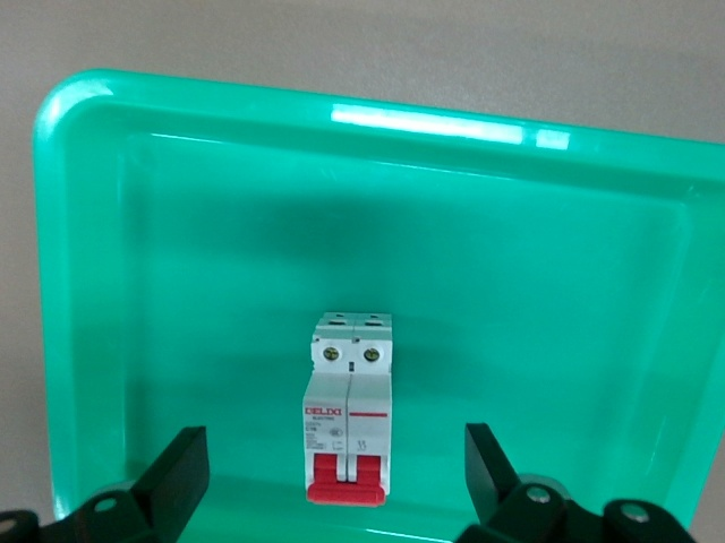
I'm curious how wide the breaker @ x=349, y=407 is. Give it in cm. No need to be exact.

3

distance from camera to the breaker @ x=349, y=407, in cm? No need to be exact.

17

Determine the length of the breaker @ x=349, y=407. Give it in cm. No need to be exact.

9

